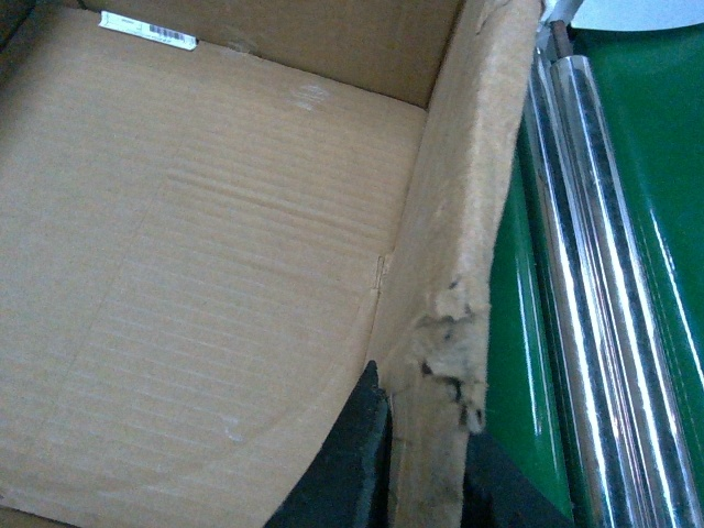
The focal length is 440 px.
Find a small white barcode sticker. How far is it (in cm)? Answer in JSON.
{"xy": [111, 21], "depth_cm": 31.1}
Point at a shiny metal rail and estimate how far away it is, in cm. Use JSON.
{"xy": [646, 490], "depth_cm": 24.5}
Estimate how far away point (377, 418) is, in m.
0.077
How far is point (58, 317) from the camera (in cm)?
23.4
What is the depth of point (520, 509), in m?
0.061
